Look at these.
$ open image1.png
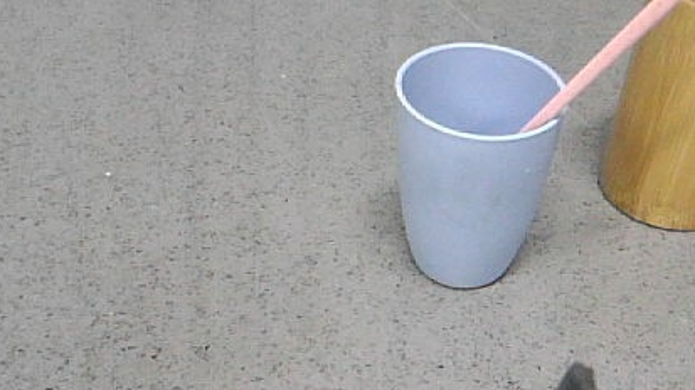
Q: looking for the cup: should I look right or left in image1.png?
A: right
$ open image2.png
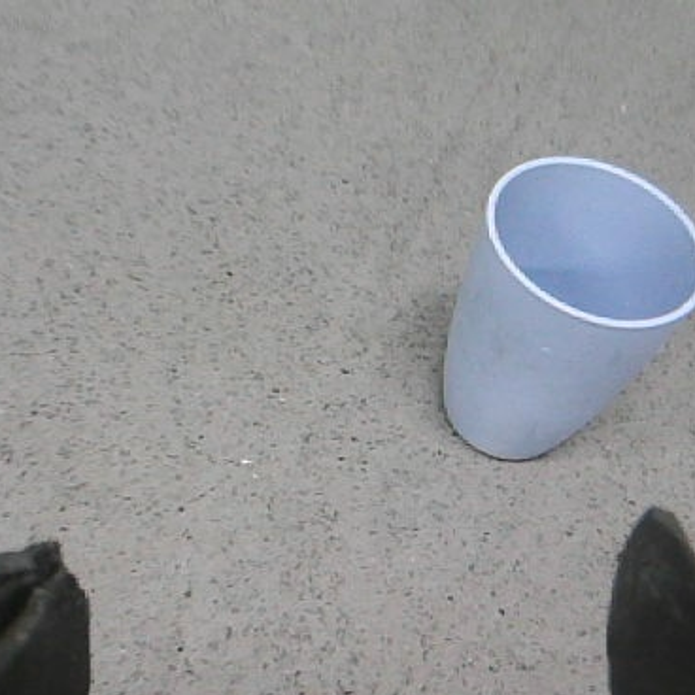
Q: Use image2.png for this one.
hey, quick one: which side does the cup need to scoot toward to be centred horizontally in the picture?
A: left
